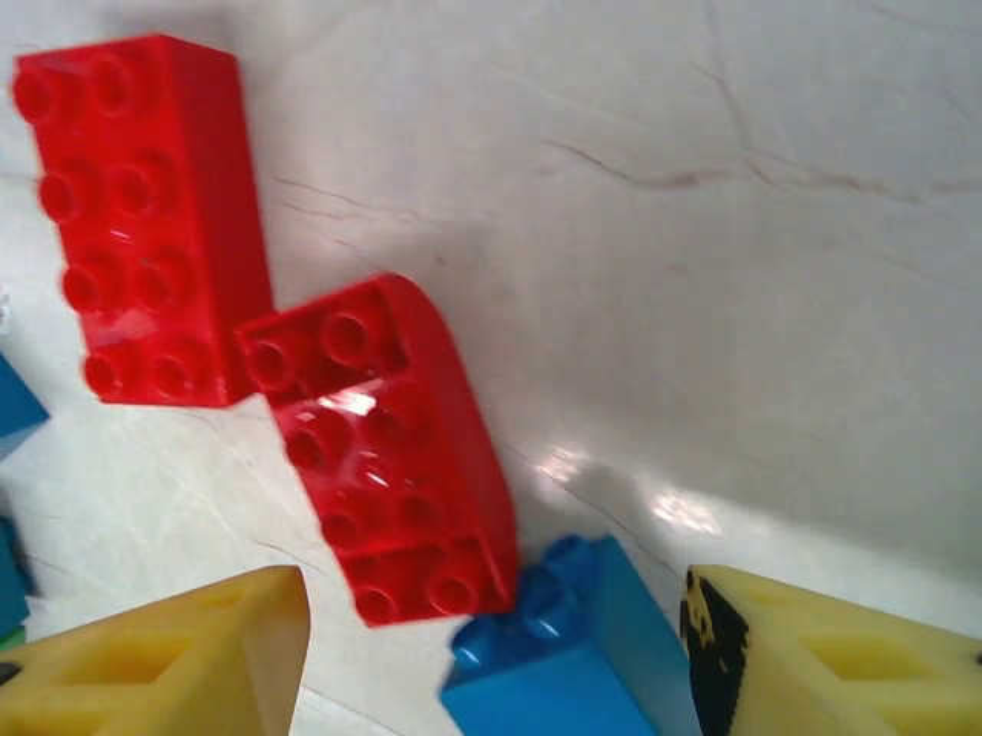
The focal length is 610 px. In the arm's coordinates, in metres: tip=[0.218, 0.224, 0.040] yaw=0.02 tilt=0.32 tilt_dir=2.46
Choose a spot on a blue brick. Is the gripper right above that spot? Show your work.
Blue brick: at (585, 660)
Where the gripper would land: (518, 536)
Offset right in the image: about 0.015 m
Offset up in the image: about -0.009 m
Image right, in the arm's axes = (cos(yaw), sin(yaw)) = (cos(0.02), sin(0.02)) = (1.000, 0.020)
Image up, in the arm's axes = (-sin(yaw), cos(yaw)) = (-0.020, 1.000)
Move = offset right * image right + offset up * image up = 0.015 * (1.000, 0.020) + (-0.009) * (-0.020, 1.000) = (0.015, -0.009) m
Goal = tip + move = (0.218, 0.224) + (0.015, -0.009) = (0.233, 0.215) m
Distance to move = sqrt(0.015^2 + (-0.009)^2) = 0.017 m
Lined up (within 0.02 m)? 0.017 < 0.02, so yes
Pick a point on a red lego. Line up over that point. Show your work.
Red lego: at (148, 187)
Where the gripper would land: (518, 536)
Offset right in the image: about -0.059 m
Offset up in the image: about 0.063 m
Image right, in the arm's axes = (cos(yaw), sin(yaw)) = (cos(0.02), sin(0.02)) = (1.000, 0.020)
Image up, in the arm's axes = (-sin(yaw), cos(yaw)) = (-0.020, 1.000)
Move = offset right * image right + offset up * image up = -0.059 * (1.000, 0.020) + 0.063 * (-0.020, 1.000) = (-0.060, 0.062) m
Goal = tip + move = (0.218, 0.224) + (-0.060, 0.062) = (0.158, 0.286) m
Distance to move = sqrt((-0.060)^2 + 0.062^2) = 0.086 m
Lined up before moving (within 0.02 m)? 0.086 >= 0.02, so no
